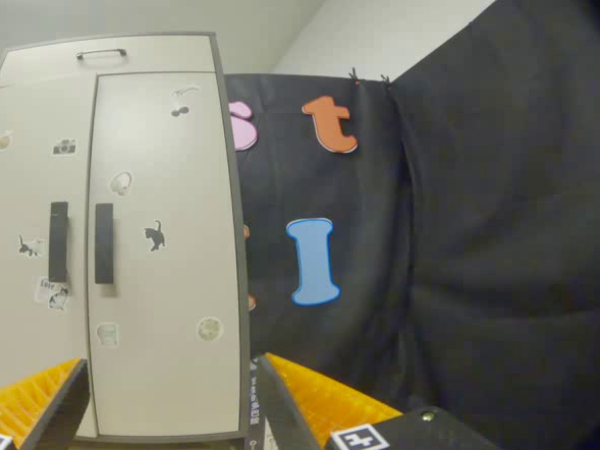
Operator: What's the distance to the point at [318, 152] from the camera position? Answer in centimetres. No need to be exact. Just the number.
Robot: 112
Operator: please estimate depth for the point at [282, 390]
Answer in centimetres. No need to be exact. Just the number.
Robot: 12
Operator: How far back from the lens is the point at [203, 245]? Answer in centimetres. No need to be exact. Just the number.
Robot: 51
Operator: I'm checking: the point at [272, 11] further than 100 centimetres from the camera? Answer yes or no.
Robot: yes
